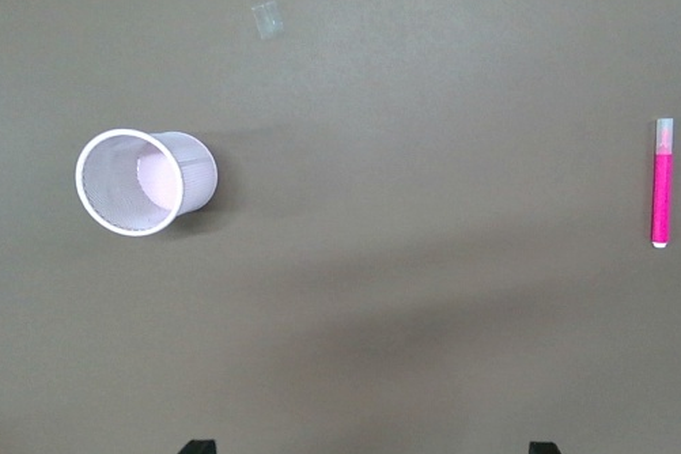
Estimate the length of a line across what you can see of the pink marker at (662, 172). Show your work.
Physical size ≈ 13.1 cm
Edge pixels: (659, 248), (665, 119)
Size in the image = √((665 − 659)² + (248 − 119)²) = 129 px
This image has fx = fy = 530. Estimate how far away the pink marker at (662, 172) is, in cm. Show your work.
Depth = focal length × physical size / size in the image = 530 × 13.1 / 129 = 53.8 cm
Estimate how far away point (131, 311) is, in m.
0.569
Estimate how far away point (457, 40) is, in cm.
50.6
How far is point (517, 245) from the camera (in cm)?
55.6
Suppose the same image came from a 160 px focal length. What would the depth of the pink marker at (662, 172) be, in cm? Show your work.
Depth = focal length × physical size / size in the image = 160 × 13.1 / 129 = 16.2 cm
